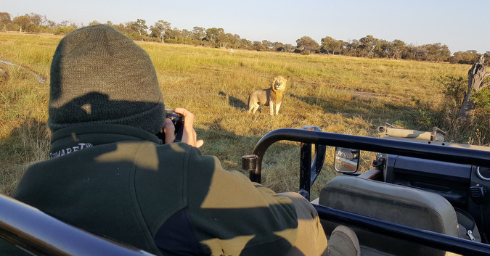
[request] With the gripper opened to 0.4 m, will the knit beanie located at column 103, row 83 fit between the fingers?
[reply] Yep
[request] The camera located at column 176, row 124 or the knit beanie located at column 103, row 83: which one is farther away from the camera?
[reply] The camera
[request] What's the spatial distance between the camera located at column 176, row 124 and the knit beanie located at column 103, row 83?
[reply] Approx. 10.2 in
